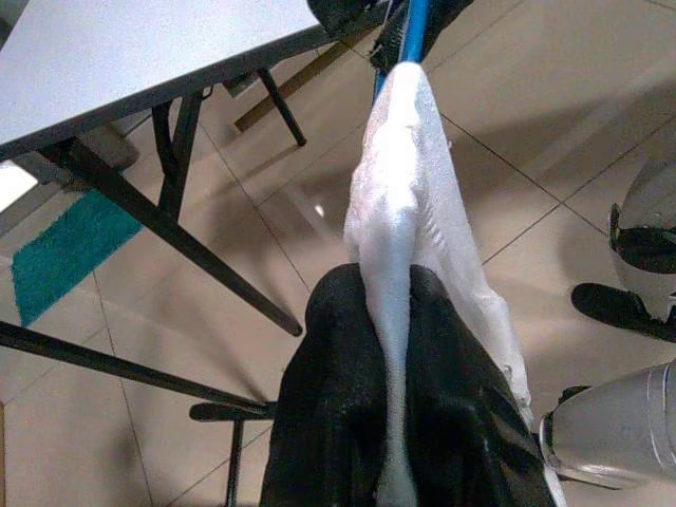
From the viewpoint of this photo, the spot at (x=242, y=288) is 770 mm away.
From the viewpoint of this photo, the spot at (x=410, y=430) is 63 mm away.
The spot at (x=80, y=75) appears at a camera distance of 377 mm.
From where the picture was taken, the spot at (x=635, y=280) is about 546 mm away.
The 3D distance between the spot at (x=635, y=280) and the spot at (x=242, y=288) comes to 597 mm.
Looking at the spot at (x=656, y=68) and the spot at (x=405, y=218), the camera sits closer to the spot at (x=405, y=218).
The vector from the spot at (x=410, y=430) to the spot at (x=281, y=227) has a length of 1117 mm.
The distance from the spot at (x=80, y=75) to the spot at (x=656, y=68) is 1129 mm.
